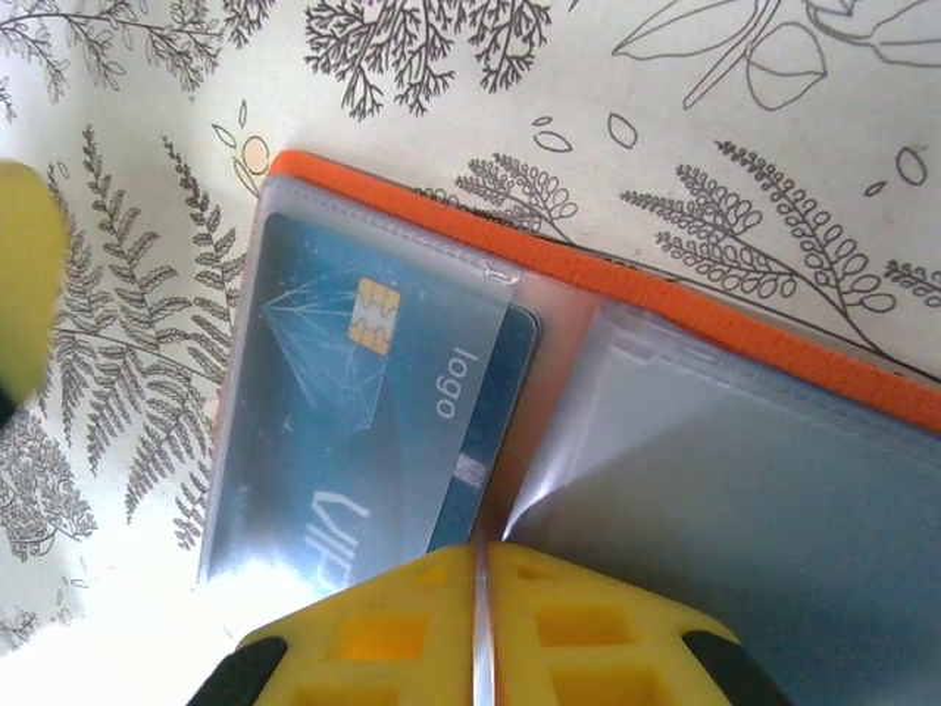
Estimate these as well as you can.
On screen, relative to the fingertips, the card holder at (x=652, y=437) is higher.
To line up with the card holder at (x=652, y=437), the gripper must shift right.
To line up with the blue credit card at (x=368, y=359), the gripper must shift left.
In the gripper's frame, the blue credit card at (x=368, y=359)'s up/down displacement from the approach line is 3 cm up.
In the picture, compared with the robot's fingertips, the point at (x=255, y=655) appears lower.
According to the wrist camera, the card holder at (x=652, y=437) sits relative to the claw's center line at 3 cm up.
